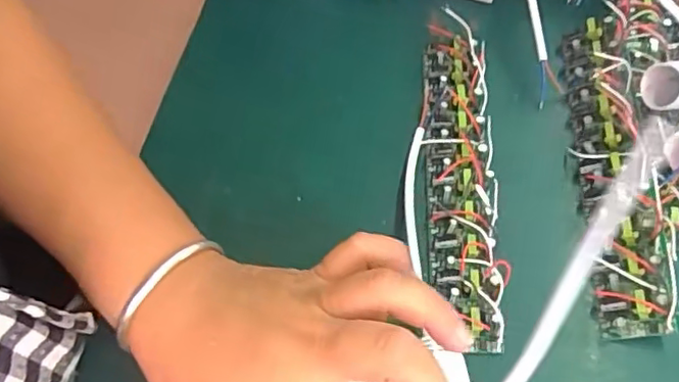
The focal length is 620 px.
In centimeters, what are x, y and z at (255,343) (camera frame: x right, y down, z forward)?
(-3.2, 6.0, 24.3)

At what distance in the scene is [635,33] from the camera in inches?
15.07

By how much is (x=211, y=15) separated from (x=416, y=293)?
0.32 m

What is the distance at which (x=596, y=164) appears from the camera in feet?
1.11

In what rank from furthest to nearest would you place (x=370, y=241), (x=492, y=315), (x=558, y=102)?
(x=558, y=102)
(x=492, y=315)
(x=370, y=241)

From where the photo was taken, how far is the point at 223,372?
239mm

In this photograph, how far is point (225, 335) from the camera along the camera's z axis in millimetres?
247

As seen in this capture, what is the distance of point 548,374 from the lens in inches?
11.53

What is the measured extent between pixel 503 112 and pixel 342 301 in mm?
199

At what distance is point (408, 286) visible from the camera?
0.24 metres

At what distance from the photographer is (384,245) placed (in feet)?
0.87

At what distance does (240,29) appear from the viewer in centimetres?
46.7

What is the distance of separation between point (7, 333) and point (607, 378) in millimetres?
259

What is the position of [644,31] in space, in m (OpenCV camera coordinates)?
(0.194, -0.101, 0.382)

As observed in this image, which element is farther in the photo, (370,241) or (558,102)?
(558,102)

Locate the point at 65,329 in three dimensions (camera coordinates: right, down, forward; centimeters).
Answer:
(-10.6, 5.5, 25.0)

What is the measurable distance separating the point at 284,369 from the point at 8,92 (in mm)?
179

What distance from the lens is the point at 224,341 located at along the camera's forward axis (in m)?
0.25

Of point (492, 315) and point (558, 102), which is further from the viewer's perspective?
point (558, 102)

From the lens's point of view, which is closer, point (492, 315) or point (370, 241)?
point (370, 241)

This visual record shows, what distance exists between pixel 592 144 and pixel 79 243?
273 mm

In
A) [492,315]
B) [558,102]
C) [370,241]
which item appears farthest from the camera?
[558,102]

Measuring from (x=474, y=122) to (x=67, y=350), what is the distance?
0.780ft
